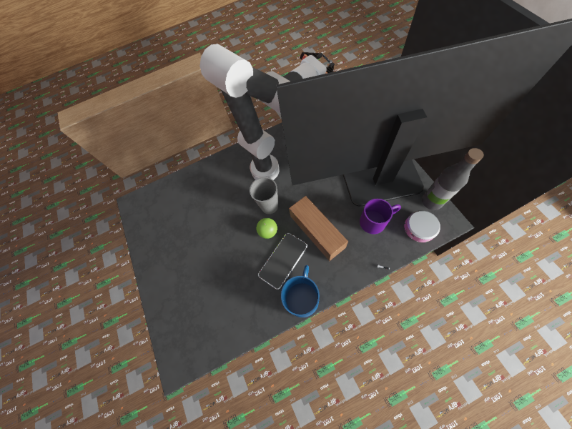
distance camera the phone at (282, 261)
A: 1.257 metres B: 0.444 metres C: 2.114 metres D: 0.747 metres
D
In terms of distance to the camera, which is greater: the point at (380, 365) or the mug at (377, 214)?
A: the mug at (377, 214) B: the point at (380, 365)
B
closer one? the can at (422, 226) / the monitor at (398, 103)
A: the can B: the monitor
B
